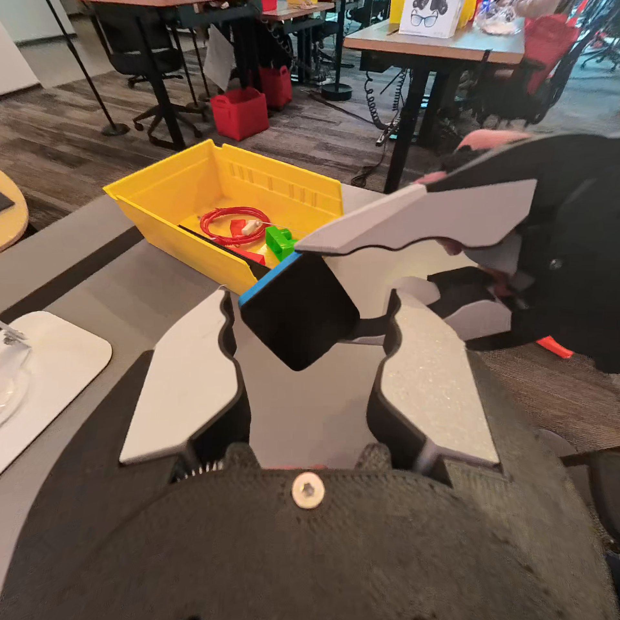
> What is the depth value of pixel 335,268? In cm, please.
42.7 centimetres
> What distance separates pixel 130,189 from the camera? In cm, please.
40.6 centimetres
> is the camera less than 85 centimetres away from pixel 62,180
No
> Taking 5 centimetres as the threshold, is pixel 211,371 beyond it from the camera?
Yes
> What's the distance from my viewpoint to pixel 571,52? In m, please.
1.505 metres
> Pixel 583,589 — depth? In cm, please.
4.1 centimetres
